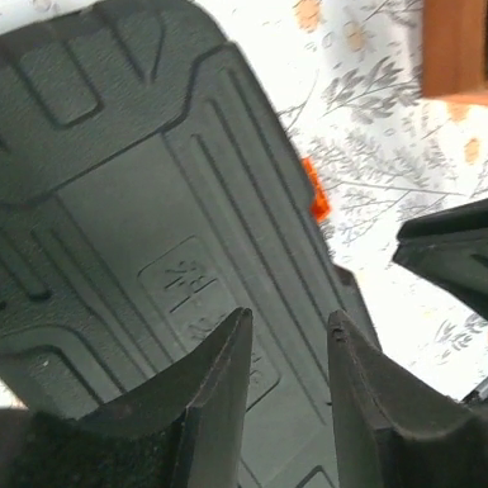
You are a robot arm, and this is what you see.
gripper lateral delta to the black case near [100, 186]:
left by 6.3 centimeters
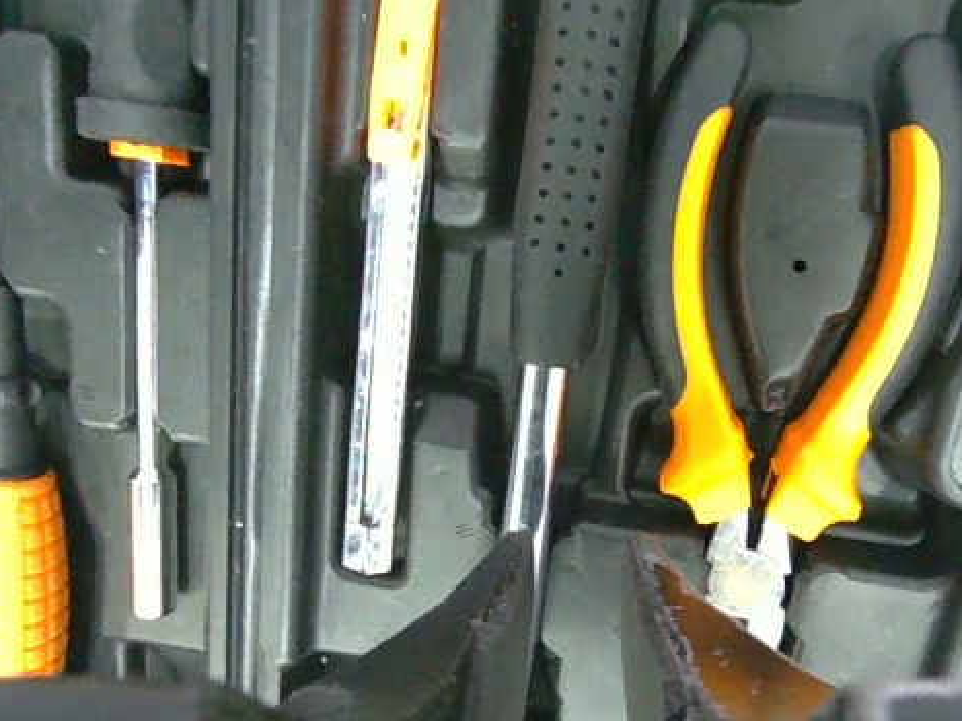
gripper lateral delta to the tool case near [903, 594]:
right by 6.4 centimeters
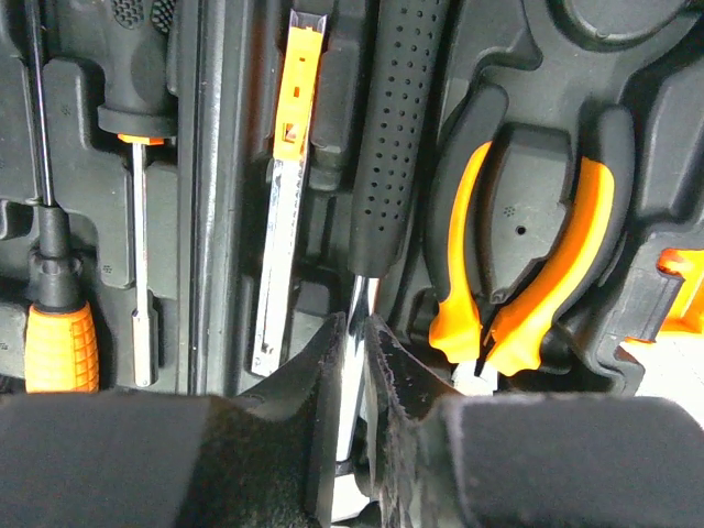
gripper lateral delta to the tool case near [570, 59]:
right by 6.6 centimeters
